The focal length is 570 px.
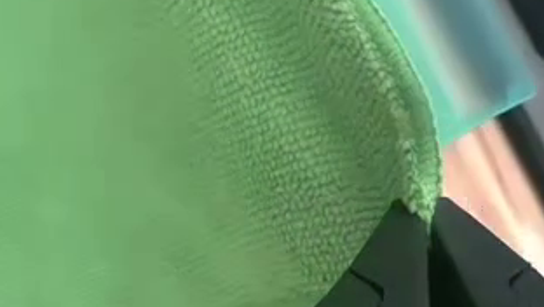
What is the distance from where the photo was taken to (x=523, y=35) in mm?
2642

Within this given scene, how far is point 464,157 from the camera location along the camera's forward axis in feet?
1.383

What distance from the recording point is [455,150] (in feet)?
1.367

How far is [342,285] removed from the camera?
0.070 metres

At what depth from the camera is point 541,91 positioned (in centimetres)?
250.8

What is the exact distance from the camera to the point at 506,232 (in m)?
0.416
